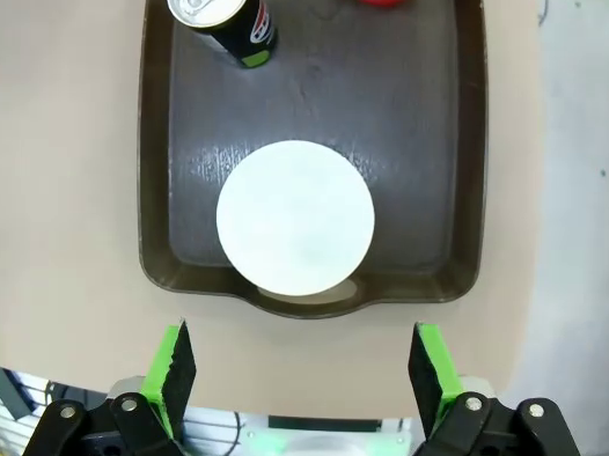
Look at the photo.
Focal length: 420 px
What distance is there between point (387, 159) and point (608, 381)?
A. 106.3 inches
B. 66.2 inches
B
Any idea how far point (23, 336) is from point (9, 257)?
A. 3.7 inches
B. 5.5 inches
A
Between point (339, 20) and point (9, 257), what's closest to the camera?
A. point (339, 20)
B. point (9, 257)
A
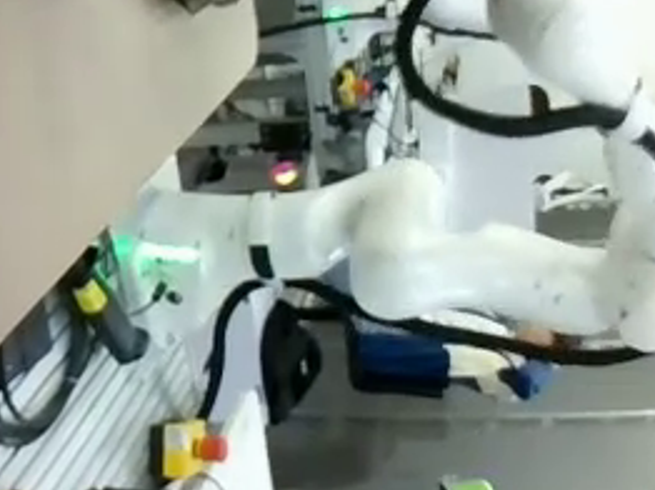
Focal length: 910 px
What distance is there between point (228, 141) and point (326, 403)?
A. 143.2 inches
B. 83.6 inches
B
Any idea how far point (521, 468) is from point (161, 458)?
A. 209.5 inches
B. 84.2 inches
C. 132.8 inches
C
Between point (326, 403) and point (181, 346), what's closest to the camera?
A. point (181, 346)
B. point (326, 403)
A
